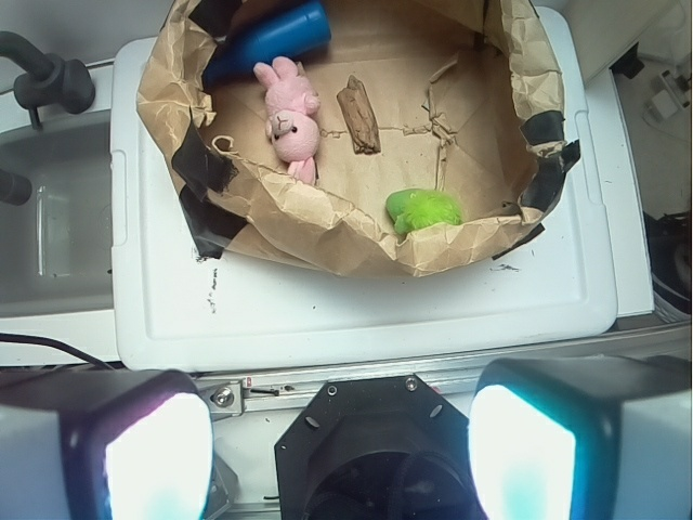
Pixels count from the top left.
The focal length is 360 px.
I'd like the distance from the camera to point (x=387, y=113). In mm, please.
Answer:
302
I want to know how far the white tabletop at (x=357, y=308) is from the camera. In mm, please.
Answer:
289
For this image, determine the depth of point (x=227, y=91). In mm, please.
Answer:
306
Along the viewing direction, how far away is point (x=444, y=283)? In mm, please.
Answer:
290
